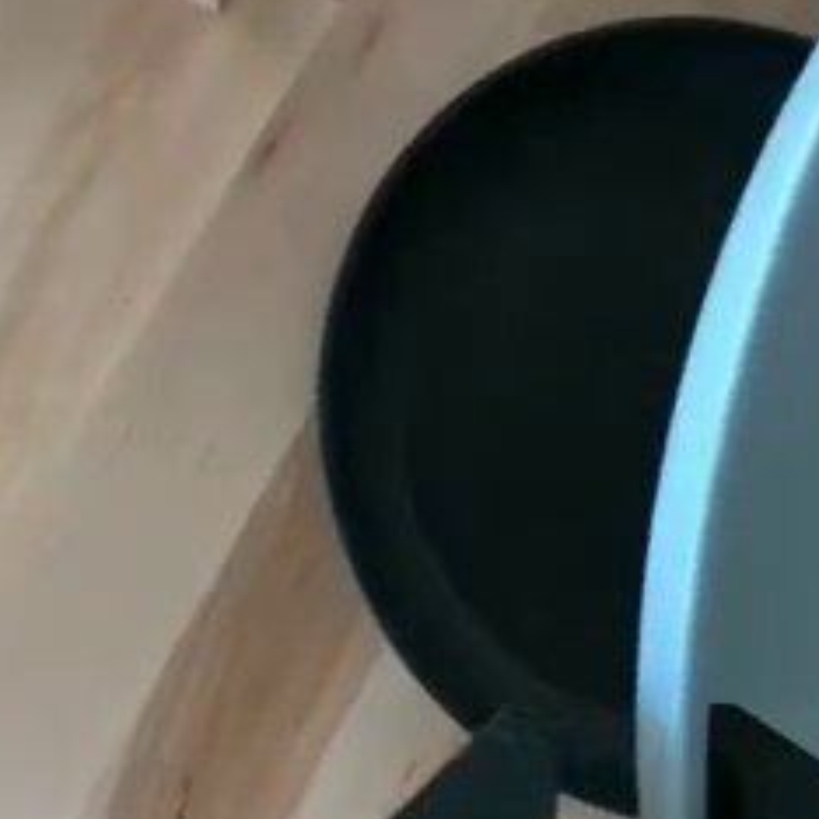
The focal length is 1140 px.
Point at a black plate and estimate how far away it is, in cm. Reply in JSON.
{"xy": [547, 215], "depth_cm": 28.7}
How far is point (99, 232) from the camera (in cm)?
27.2
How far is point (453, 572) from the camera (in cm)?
27.3
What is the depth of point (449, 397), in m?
0.278
